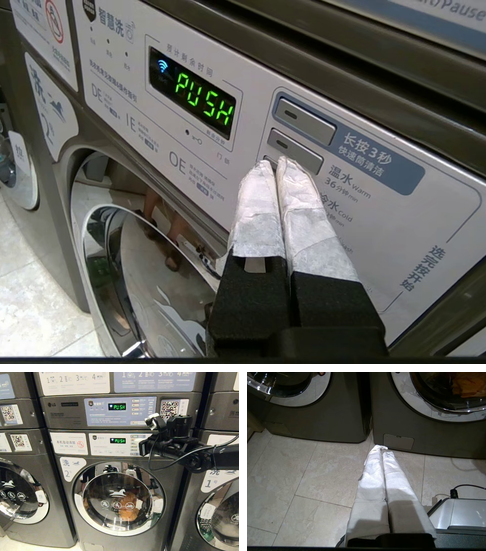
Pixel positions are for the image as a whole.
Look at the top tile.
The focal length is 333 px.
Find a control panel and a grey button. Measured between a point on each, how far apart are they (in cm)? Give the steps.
Control panel: pixel (327, 167), depth ≈ 14.3 cm
Grey button: pixel (294, 150), depth ≈ 14.4 cm
Gap across the image ≈ 1.6 cm
Depth gap = 14.4 - 14.3 = 0.1 cm
Distance = √(gap across the image² + depth gap²) = √(1.6² + 0.1²) = 1.6 cm
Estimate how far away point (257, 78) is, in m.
0.143
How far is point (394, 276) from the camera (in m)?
0.148
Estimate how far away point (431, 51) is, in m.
0.104
